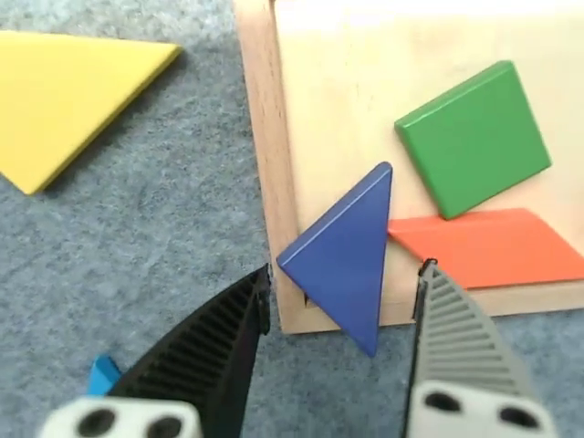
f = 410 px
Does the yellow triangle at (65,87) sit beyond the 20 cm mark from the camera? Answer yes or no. no
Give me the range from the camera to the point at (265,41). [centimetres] 11.5 cm or so.
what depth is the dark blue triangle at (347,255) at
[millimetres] Estimated at 130 mm.
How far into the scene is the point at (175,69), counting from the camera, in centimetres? The point at (175,69) sits about 12.5 cm away.
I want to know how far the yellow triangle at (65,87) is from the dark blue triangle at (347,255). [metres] Straight line: 0.096 m.
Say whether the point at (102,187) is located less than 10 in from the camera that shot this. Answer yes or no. yes
